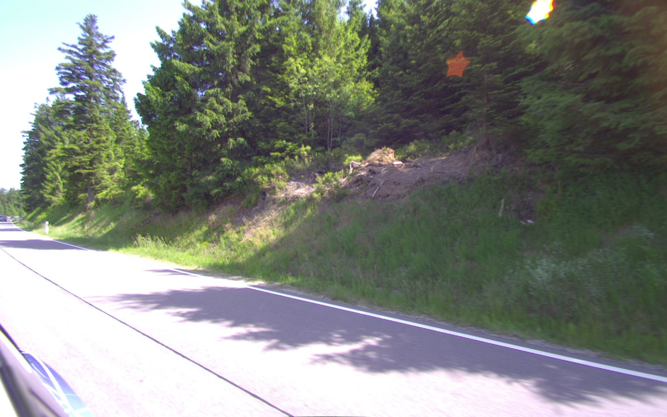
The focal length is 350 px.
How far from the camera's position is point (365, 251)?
913 centimetres

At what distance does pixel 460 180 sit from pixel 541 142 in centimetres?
220

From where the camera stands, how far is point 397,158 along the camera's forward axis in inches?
491

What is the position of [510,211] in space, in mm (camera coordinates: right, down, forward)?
(4171, 82, 7926)

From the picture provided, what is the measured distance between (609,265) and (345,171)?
30.0ft

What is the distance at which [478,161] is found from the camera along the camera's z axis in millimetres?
9746

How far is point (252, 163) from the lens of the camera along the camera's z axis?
656 inches

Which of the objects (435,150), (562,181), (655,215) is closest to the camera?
(655,215)

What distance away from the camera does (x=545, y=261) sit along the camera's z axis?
20.6 ft

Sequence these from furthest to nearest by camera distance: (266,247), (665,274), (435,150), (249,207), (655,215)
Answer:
(249,207) → (435,150) → (266,247) → (655,215) → (665,274)

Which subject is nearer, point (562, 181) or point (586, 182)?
point (586, 182)

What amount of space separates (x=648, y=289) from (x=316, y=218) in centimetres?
821

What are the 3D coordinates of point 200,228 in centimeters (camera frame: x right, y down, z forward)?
(-587, 96, 1586)

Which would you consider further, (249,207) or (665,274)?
(249,207)

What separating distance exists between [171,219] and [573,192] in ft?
59.3

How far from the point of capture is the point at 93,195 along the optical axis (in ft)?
123

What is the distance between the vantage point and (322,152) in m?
17.2

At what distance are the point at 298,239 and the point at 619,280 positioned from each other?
25.9 feet

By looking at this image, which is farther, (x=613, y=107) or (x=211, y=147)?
(x=211, y=147)

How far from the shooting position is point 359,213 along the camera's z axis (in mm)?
10417

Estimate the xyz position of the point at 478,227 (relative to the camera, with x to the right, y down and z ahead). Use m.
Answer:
(3.43, 0.45, 7.89)

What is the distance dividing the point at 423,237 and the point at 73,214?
4486 centimetres

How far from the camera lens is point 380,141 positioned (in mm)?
14654
